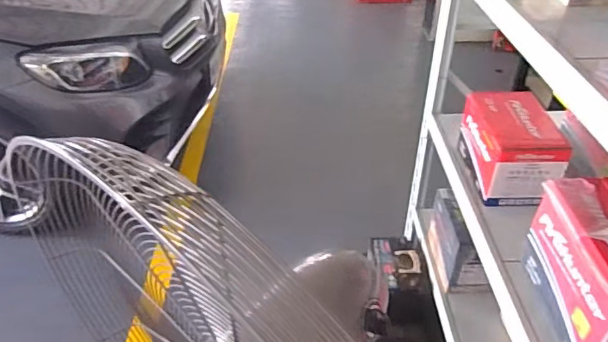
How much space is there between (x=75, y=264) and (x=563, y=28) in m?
2.279

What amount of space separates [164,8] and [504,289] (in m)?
1.722

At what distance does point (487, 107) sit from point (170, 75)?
1.315 m

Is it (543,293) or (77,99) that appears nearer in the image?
(543,293)

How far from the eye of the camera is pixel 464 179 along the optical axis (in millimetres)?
1377

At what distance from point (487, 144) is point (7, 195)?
1.906m

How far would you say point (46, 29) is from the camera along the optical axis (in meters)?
2.501

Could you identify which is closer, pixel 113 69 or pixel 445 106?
pixel 445 106

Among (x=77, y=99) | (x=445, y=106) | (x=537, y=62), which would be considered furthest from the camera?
(x=77, y=99)

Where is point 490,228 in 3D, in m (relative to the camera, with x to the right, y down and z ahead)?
(0.468, 0.146, 1.216)

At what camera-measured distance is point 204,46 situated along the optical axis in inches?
92.23

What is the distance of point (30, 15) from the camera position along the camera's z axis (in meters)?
2.444

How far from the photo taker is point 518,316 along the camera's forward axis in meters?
1.031

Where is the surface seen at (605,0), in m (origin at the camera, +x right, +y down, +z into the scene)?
(0.630, -0.356, 1.014)

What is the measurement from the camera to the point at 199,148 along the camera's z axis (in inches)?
108.33

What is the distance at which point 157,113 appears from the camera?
6.804 feet

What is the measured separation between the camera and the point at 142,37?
194.2 centimetres

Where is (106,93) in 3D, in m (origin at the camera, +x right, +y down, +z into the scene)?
(-0.814, -0.319, 2.002)

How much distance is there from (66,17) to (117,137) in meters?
0.838

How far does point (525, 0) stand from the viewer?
4.011ft

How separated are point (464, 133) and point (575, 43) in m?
0.475

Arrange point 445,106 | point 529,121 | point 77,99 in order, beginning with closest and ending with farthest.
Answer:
point 529,121 → point 445,106 → point 77,99

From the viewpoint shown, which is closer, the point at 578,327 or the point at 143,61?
the point at 578,327
